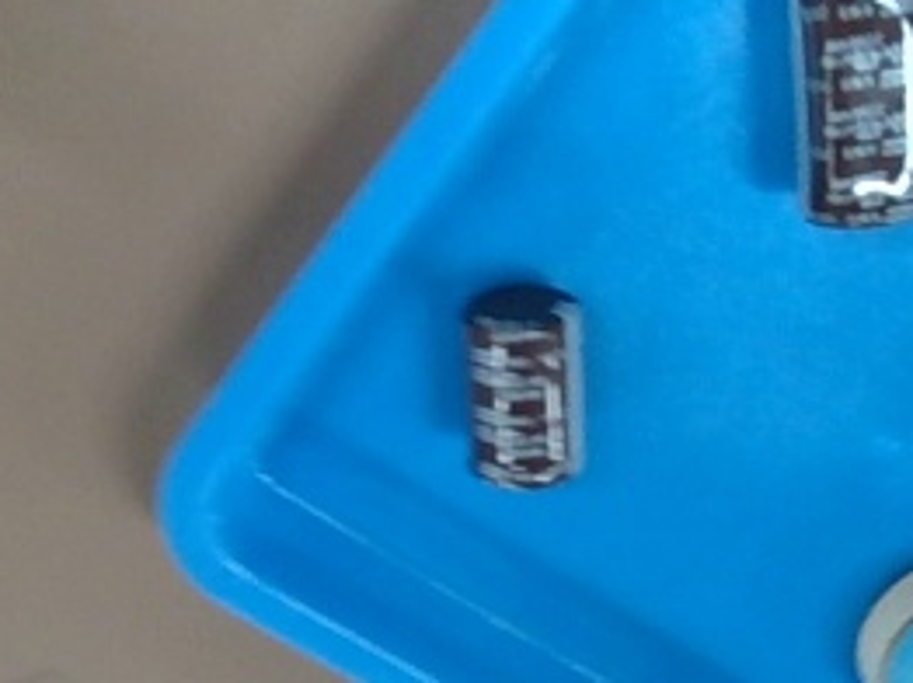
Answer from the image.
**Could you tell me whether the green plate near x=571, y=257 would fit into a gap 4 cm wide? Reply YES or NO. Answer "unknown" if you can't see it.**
unknown

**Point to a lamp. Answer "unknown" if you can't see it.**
unknown

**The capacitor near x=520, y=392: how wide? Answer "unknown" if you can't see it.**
2.8 cm

